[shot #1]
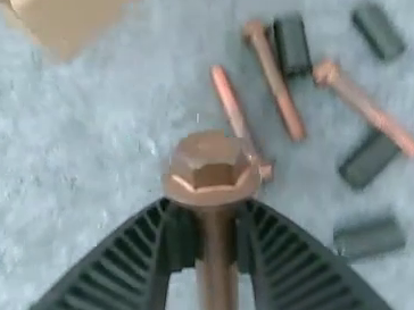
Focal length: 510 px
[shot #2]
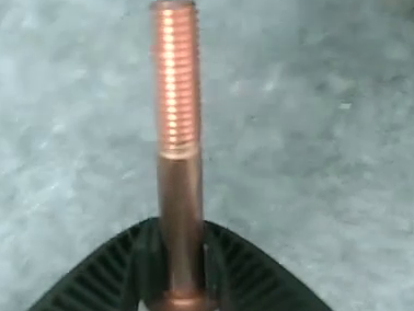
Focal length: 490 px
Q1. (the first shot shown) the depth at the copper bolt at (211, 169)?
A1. 4.5 in

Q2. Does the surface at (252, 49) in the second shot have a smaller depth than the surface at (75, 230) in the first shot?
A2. yes

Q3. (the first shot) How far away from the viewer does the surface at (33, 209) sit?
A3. 11.6 in

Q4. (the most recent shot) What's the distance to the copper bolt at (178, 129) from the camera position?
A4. 4.2 in

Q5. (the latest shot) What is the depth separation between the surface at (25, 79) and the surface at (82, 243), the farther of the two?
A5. 1.2 in

